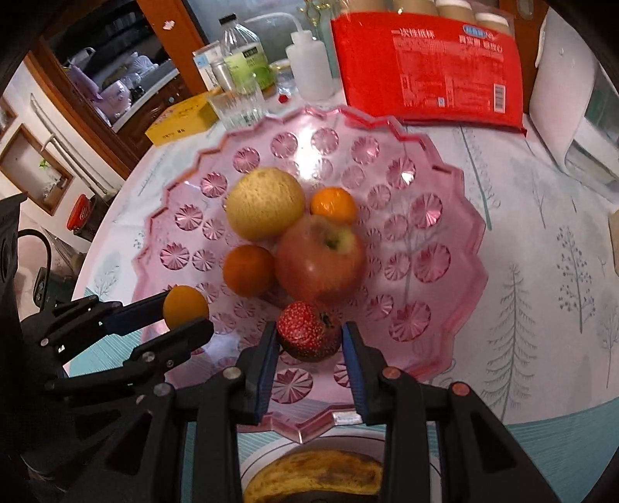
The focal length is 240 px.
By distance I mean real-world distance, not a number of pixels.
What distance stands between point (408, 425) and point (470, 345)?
0.14m

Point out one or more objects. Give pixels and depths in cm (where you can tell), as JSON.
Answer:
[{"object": "spotty banana", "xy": [313, 478]}, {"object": "strawberry", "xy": [307, 331], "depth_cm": 10.4}, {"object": "white plate", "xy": [271, 451], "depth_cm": 15.2}]

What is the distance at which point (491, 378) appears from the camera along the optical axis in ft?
0.45

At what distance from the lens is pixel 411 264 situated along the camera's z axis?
15.9 cm

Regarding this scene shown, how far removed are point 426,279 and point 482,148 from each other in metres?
0.24

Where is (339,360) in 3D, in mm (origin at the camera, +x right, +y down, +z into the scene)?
(18, 59, 140)

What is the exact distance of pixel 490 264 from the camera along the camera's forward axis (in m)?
0.17

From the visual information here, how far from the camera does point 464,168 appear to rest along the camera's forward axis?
216 millimetres

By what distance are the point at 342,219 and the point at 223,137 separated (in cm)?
15.9

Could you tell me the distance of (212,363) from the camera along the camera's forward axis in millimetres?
145

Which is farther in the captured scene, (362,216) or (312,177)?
(312,177)

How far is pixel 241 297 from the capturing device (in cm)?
20.3

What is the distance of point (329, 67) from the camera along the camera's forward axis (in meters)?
0.28

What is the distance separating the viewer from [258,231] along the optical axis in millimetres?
177

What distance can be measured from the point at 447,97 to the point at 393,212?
19.3 cm

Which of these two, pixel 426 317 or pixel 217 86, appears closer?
pixel 426 317

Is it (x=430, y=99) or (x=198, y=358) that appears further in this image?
(x=430, y=99)

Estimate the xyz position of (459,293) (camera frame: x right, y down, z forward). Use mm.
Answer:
(83, 15, 113)
